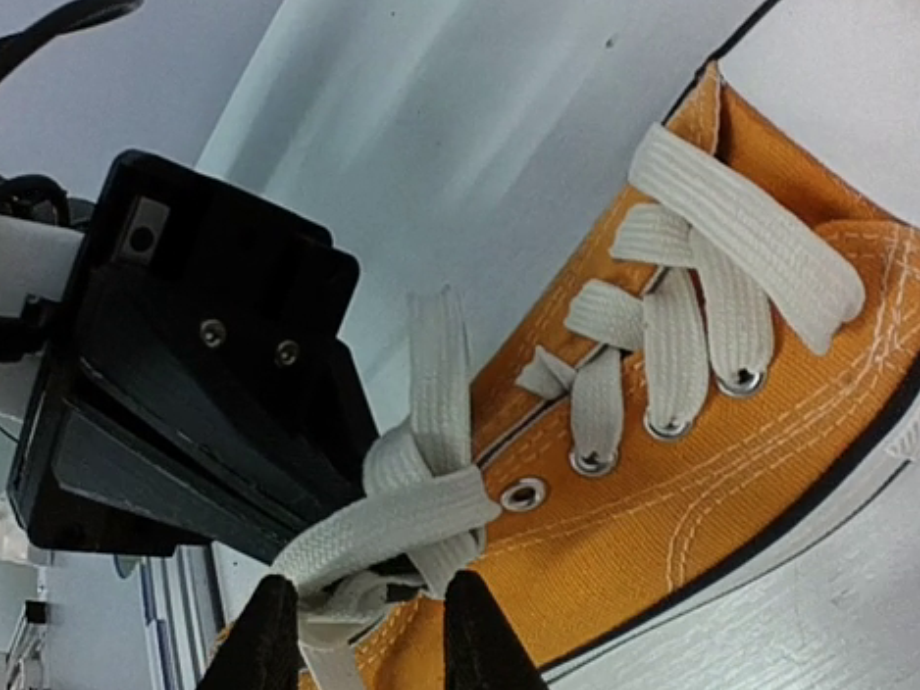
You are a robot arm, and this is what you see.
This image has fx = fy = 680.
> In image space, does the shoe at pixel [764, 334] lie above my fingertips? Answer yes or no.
Yes.
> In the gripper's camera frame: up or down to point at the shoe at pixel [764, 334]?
Up.
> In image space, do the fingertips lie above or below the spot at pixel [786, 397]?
Below.
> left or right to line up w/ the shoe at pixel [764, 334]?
Right.
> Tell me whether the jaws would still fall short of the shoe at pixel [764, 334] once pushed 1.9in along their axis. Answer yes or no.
No.
